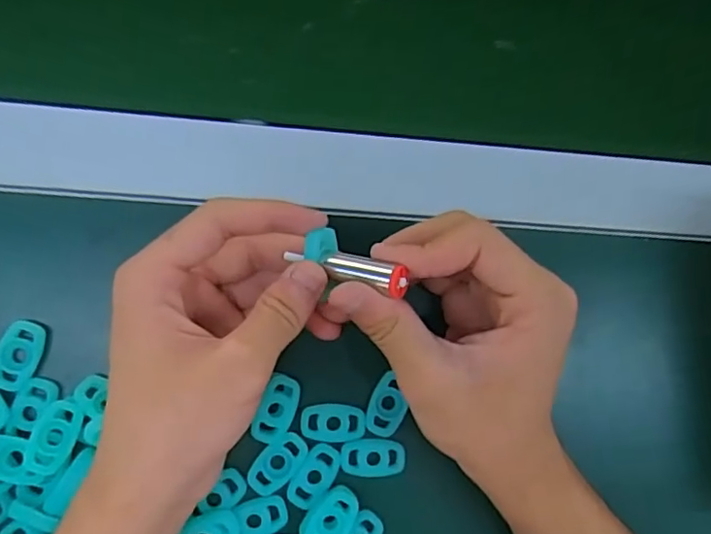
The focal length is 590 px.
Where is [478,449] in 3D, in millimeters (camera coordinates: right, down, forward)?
(52, 77, 247)

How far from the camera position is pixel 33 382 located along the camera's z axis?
0.898 ft

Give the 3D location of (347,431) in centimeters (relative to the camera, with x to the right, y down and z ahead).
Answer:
(-0.4, 8.2, 29.2)

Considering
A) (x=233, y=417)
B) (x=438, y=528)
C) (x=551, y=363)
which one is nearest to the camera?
(x=233, y=417)

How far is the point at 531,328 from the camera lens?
0.233m

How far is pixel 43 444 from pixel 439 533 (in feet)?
0.717

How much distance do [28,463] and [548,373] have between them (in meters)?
0.229

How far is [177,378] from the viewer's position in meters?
0.216

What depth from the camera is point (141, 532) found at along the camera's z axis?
218mm

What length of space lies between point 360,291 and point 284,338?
1.43 inches

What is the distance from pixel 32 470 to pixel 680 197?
0.361 metres

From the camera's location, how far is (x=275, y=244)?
26.9 cm

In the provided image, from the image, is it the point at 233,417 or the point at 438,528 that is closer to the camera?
the point at 233,417

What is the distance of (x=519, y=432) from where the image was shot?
0.241m

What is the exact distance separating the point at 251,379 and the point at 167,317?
0.138 ft

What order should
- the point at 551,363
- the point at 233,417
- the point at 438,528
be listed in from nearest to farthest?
the point at 233,417 → the point at 551,363 → the point at 438,528

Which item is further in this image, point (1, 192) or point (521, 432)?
point (1, 192)

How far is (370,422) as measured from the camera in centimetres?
29.3

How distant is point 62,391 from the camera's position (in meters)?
0.279

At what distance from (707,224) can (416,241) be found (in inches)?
7.72

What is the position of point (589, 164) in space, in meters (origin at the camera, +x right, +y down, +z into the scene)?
(0.132, -0.058, 0.331)

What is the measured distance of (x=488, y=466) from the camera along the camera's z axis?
0.250 meters

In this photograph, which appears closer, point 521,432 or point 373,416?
point 521,432
